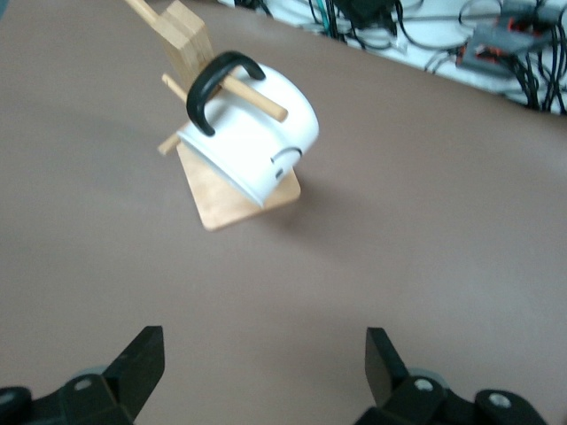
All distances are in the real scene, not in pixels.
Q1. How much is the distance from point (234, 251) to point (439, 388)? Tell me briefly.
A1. Straight-line distance, point (234, 251) to point (439, 388): 447 millimetres.

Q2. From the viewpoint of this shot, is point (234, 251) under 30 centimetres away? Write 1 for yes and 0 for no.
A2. 0

